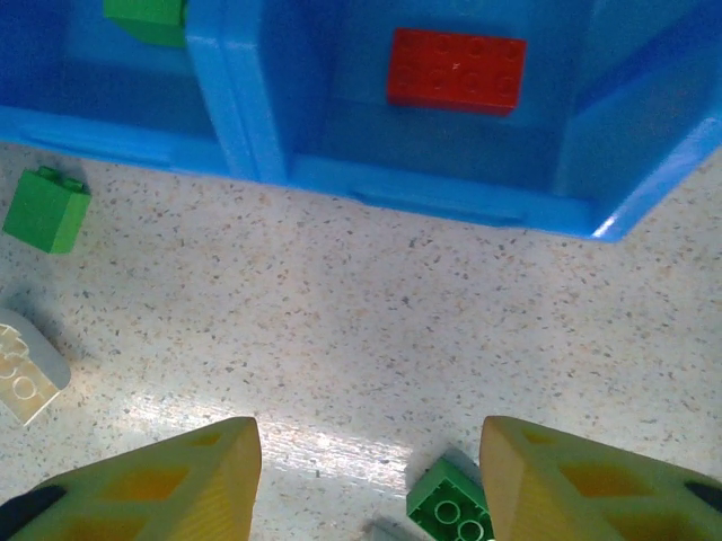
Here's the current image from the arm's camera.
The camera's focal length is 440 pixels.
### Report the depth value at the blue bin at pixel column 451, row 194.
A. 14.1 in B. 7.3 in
B.

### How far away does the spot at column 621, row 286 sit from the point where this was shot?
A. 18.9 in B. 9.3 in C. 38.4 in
B.

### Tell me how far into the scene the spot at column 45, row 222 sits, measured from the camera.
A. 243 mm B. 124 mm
A.

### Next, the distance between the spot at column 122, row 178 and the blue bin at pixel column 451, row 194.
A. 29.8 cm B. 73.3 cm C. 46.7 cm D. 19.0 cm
D.

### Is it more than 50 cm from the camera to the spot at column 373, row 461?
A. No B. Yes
A.

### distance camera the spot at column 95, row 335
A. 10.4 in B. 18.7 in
A.

